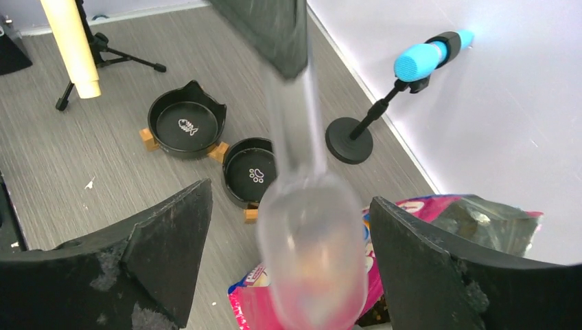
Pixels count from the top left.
[INFO] farther from lens, the spot at x=400, y=176 or the spot at x=200, y=233: The spot at x=400, y=176
[INFO] the spot at x=34, y=239 camera depth: 43.5 cm
[INFO] distance from camera to the spot at x=256, y=47: 11.7 cm
[INFO] the spot at x=252, y=227 depth from viewpoint: 53.0 cm
